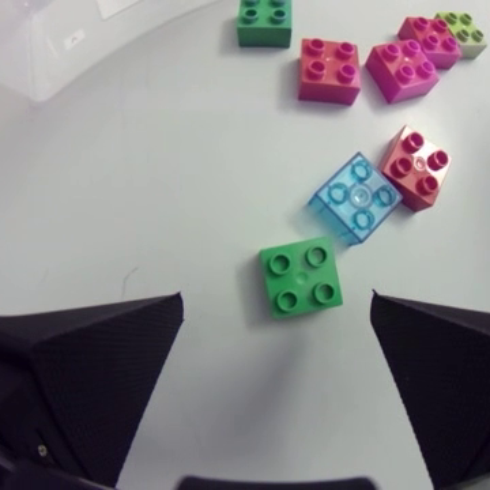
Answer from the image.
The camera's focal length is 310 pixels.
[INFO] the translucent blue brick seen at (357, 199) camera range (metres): 0.138
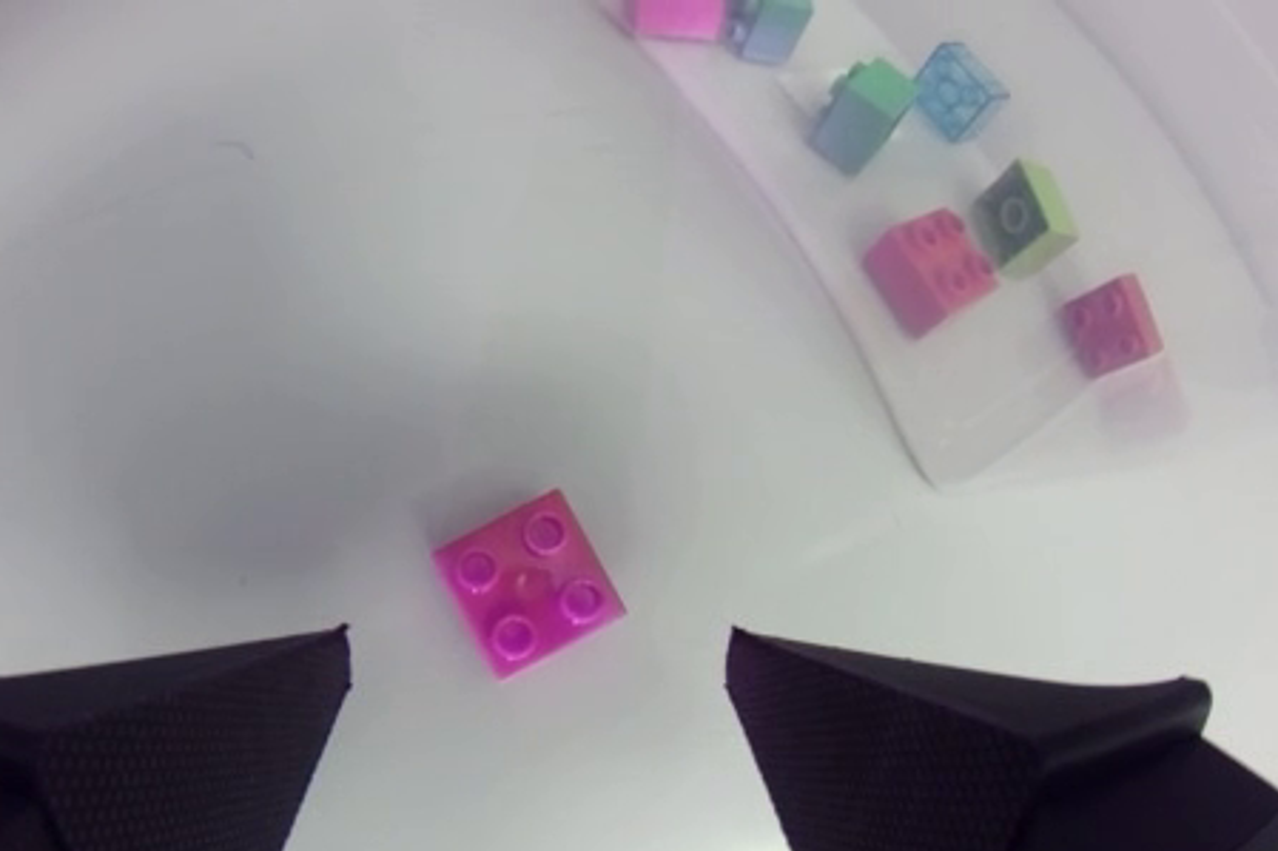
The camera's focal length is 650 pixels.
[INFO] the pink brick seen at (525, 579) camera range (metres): 0.135
